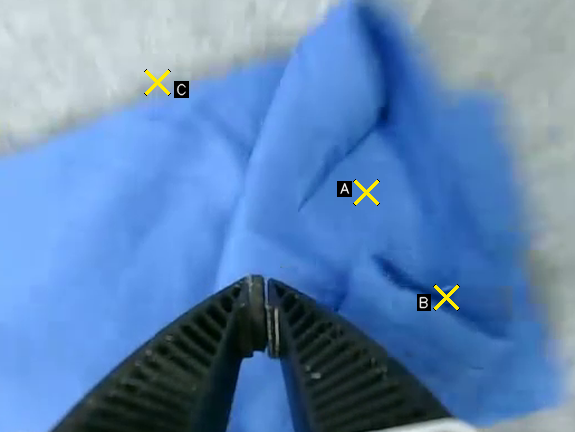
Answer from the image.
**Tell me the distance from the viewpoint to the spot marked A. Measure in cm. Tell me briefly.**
About 15.7 centimeters from the camera.

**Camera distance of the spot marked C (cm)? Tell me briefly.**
Somewhere near 15.7 centimeters.

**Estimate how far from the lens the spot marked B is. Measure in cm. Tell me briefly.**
About 16.3 centimeters.

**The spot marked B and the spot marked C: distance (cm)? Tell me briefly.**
Estimated: 11.3 centimeters.

